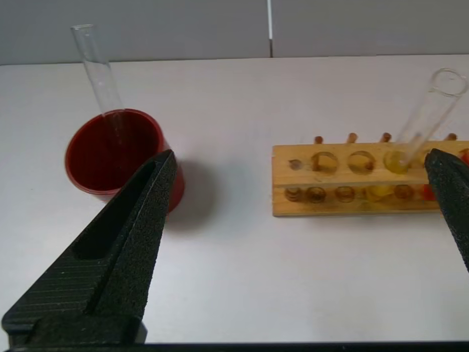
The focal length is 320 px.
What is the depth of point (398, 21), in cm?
37.6
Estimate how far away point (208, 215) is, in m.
0.33
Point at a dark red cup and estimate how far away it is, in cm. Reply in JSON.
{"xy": [106, 154], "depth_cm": 30.8}
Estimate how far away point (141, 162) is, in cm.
34.6
